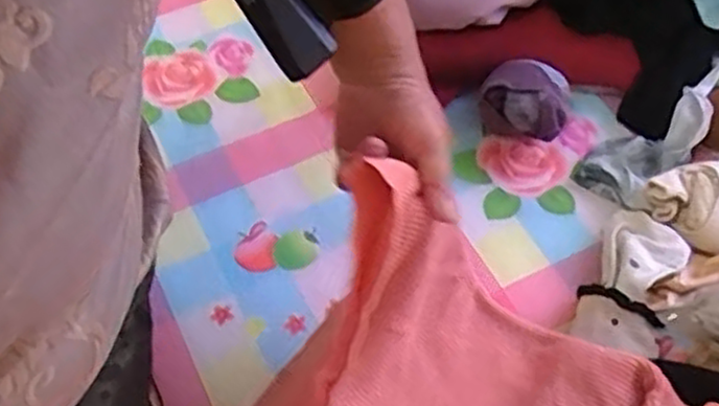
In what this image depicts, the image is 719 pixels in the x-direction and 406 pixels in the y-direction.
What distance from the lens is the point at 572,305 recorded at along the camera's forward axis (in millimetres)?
631

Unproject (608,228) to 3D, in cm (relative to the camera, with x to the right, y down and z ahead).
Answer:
(21.6, 2.2, 66.0)

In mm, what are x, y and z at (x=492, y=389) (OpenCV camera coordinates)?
(102, 143, 585)

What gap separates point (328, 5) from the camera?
0.465 m

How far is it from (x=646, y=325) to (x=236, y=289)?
0.334m

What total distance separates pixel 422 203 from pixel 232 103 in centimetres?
31.8

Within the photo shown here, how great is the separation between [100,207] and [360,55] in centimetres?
24.9

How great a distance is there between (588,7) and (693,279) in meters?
0.277

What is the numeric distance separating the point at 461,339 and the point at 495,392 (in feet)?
0.162

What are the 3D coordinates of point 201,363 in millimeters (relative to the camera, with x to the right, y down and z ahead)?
(-125, 127, 603)

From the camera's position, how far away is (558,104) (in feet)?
2.218

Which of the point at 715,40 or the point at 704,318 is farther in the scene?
the point at 715,40

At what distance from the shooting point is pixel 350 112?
0.514 m

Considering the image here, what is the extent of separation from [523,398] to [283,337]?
19.2cm

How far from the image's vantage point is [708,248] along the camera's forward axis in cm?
64.6

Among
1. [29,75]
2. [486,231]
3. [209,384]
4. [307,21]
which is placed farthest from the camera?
[486,231]

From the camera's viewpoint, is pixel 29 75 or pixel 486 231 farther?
pixel 486 231

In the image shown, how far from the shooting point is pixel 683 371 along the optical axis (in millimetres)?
574

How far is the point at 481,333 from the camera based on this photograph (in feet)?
2.013

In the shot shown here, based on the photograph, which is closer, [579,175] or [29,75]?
[29,75]

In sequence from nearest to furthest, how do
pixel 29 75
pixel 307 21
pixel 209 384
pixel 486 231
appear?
pixel 29 75 → pixel 307 21 → pixel 209 384 → pixel 486 231

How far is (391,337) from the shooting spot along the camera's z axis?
554mm

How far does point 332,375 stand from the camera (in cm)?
43.0
